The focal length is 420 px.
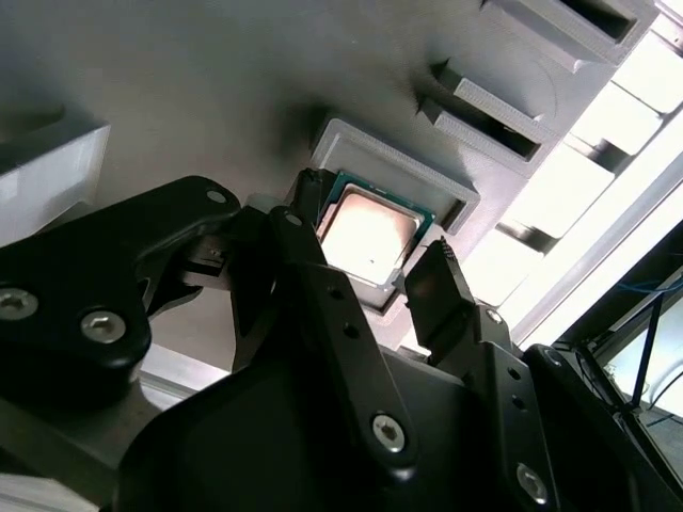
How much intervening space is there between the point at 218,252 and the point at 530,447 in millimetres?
79

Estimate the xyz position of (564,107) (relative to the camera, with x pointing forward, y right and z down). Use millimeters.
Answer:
(139, 74, -49)

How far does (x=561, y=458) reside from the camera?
8.7cm

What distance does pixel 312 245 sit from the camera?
10.5 centimetres

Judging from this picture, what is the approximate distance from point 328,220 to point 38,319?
0.10 metres

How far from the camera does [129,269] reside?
76 millimetres

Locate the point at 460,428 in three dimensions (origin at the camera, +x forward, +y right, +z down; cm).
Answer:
(7.8, 2.2, 3.3)

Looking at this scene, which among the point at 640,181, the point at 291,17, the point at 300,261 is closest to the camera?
the point at 300,261

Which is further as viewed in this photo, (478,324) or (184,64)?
(184,64)

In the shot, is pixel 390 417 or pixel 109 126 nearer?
pixel 390 417

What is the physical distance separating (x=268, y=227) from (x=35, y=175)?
0.07 metres

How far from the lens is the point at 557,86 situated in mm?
136

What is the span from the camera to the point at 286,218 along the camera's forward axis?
0.11m

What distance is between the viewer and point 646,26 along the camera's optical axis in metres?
0.11

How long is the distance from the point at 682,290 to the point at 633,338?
0.17 metres

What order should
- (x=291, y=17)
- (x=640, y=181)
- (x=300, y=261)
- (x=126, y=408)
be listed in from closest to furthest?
(x=126, y=408) < (x=300, y=261) < (x=291, y=17) < (x=640, y=181)

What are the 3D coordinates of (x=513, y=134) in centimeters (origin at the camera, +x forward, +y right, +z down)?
(12.6, 5.2, -3.6)

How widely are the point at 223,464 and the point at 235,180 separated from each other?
0.383ft

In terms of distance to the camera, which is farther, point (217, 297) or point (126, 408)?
point (217, 297)

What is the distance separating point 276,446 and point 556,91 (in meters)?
0.14

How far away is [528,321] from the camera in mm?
194

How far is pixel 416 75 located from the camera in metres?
0.14

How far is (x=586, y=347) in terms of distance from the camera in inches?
44.08
